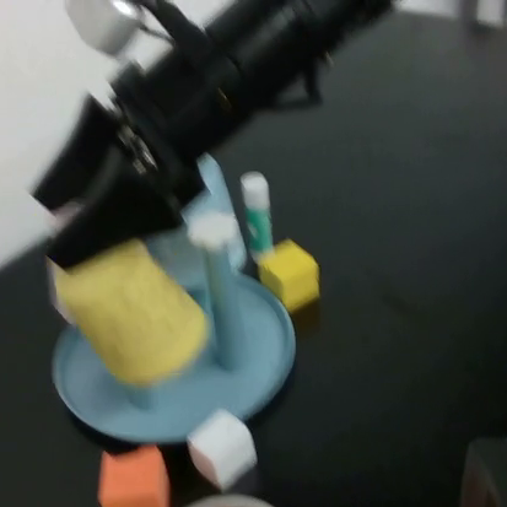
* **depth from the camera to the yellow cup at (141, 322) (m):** 0.481
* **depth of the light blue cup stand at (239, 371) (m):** 0.604
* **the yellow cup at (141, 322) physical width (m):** 0.067
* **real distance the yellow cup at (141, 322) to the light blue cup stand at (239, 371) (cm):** 14.5
